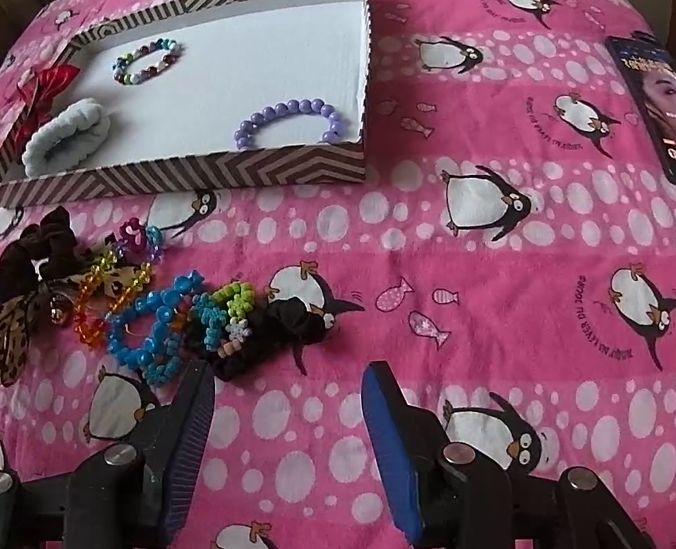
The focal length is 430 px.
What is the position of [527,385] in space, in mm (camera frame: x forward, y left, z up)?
(187, -93, -53)

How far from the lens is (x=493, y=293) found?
21.0cm

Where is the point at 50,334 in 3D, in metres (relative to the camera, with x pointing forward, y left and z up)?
(0.234, 0.189, -0.042)

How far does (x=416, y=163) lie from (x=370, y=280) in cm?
8.3

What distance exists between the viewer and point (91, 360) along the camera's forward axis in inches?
8.75

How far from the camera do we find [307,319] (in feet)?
0.63

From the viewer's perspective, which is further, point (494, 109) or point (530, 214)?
point (494, 109)

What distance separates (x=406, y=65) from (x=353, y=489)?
0.932 feet

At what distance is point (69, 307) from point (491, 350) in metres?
0.26

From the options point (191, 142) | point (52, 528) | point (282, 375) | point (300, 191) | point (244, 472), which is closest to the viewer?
point (52, 528)

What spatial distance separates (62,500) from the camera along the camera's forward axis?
2.38 inches

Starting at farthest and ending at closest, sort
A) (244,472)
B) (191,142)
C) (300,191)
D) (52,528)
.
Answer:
(191,142) → (300,191) → (244,472) → (52,528)

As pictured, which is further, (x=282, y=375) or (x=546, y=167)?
(x=546, y=167)

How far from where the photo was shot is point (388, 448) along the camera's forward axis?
0.301 feet

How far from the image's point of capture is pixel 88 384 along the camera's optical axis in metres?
0.22

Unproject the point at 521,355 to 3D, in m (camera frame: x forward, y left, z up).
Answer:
(0.194, -0.091, -0.040)

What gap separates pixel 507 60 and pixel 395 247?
0.19 meters

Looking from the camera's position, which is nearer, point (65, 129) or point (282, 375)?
point (282, 375)

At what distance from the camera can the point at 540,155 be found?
24.4cm

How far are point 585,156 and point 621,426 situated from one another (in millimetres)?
167

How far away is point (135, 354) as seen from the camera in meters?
0.21

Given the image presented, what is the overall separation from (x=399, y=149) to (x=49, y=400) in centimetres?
27.4

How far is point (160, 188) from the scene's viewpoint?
262mm
